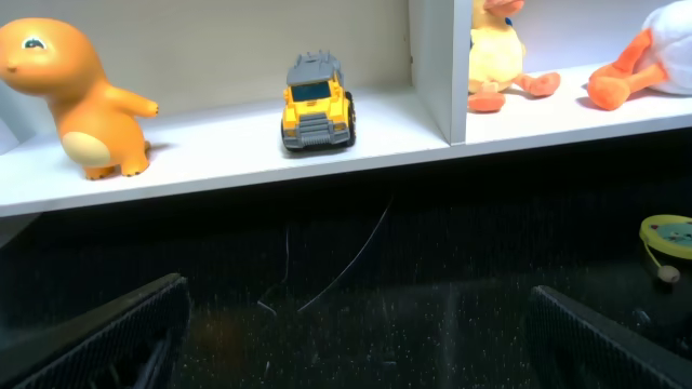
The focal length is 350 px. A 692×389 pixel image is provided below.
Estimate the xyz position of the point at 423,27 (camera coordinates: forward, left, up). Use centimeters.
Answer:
(33.0, -8.0, 15.9)

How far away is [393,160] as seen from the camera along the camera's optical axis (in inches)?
11.59

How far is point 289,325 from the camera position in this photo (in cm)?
27.4

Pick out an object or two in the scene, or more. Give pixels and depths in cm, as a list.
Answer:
- rattle drum (667,235): 28.1 cm

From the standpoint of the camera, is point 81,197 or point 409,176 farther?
point 409,176

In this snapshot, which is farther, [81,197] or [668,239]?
[81,197]

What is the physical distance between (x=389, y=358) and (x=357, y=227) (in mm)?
149

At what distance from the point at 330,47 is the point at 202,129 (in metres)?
0.182

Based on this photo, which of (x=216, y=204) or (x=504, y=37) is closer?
(x=504, y=37)

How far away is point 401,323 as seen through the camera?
0.261 meters

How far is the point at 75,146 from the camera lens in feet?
1.002

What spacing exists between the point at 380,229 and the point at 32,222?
477 millimetres

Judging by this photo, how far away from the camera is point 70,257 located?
397mm

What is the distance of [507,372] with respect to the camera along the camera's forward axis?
220mm

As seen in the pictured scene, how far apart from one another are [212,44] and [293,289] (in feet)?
1.026

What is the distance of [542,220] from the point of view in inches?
13.09

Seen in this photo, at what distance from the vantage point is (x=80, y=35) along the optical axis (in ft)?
0.949

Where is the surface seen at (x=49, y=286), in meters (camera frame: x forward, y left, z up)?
(0.359, 0.299, -0.095)
